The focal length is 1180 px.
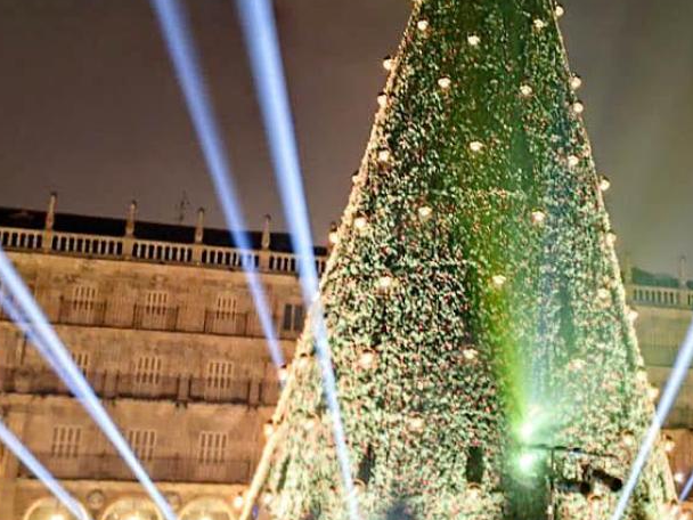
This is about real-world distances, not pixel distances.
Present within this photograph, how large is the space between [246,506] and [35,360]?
26.1 metres

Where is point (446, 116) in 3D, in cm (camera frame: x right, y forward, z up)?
(86, 1009, 123)

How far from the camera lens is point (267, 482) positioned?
10703mm

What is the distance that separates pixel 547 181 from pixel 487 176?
0.60 meters

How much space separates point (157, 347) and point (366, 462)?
91.2 ft

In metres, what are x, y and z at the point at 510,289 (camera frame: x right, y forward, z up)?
(1.34, 9.55, -0.24)

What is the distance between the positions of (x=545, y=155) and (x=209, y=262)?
92.2 feet

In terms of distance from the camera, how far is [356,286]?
9819mm

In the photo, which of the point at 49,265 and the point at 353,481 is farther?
the point at 49,265

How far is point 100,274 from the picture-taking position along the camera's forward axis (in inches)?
1452

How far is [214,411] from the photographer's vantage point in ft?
118

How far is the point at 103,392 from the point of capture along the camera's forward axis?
3566 centimetres

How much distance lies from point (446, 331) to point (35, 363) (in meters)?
28.0

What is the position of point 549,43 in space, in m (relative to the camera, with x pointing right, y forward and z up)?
(1.87, 10.64, 1.99)

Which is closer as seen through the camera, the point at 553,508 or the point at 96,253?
the point at 553,508

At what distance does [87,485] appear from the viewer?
1356 inches

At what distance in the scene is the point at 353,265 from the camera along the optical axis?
996cm

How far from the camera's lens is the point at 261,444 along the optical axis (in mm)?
35762

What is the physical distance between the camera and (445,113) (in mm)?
10101

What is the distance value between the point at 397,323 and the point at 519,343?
993 millimetres
